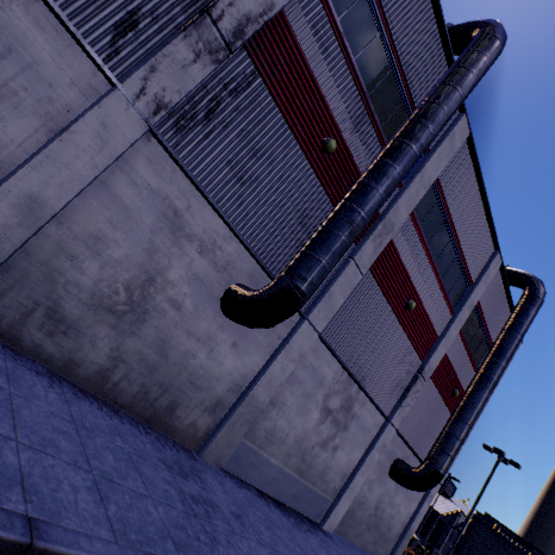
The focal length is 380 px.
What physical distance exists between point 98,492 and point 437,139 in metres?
14.5

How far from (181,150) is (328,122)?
456cm

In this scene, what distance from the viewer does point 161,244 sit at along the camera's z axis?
8.50 meters

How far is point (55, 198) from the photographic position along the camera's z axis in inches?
266

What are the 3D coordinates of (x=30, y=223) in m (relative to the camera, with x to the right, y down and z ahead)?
(-4.45, -0.99, 6.61)

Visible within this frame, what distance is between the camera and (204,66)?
7745mm

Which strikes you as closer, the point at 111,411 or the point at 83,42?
the point at 83,42

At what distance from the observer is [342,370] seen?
46.4 ft

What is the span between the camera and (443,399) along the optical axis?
2030 cm

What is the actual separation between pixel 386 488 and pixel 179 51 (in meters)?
19.8

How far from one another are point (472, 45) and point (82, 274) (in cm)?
1271

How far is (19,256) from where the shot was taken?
22.4 ft

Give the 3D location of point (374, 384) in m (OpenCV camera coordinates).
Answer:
(3.85, 4.20, 15.76)

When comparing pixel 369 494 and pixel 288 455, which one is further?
pixel 369 494

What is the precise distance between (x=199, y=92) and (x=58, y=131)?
3030 mm

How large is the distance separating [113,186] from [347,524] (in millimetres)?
17110

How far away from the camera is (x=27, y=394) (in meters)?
6.05

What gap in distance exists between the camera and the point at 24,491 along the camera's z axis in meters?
4.13

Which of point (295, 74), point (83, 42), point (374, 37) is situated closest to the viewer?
point (83, 42)

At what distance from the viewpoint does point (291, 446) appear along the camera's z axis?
13.5 metres

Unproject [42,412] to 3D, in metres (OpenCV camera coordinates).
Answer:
(-3.67, 2.09, 5.92)

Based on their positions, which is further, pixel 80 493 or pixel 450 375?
pixel 450 375

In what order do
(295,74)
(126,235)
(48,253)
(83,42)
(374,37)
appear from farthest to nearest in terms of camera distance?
(374,37), (295,74), (126,235), (48,253), (83,42)
